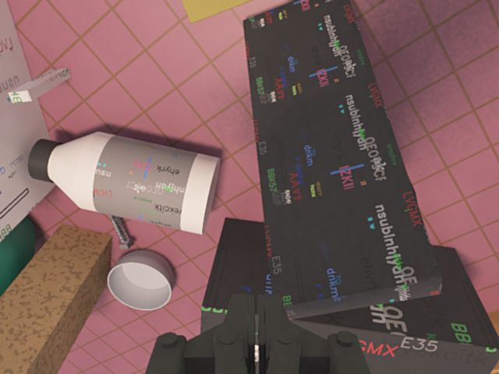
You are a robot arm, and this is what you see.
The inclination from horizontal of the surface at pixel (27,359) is 90°.
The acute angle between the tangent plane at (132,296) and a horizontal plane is 80°.
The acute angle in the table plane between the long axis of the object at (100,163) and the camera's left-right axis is 11°.
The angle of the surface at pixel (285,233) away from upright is 29°.
